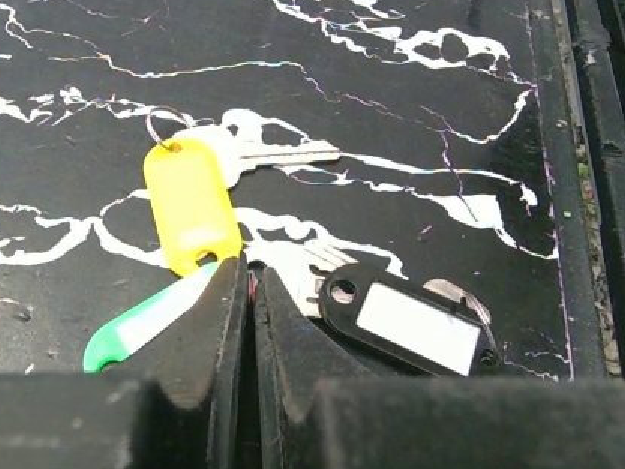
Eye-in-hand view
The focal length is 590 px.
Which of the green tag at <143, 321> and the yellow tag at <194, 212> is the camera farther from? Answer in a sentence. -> The yellow tag lies farther out.
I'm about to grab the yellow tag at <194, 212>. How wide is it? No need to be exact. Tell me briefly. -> Looks like 2 cm.
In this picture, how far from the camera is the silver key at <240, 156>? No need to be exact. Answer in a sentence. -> It's roughly 18 cm from the lens.
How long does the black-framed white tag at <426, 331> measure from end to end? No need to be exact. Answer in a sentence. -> It comes to about 5 cm.
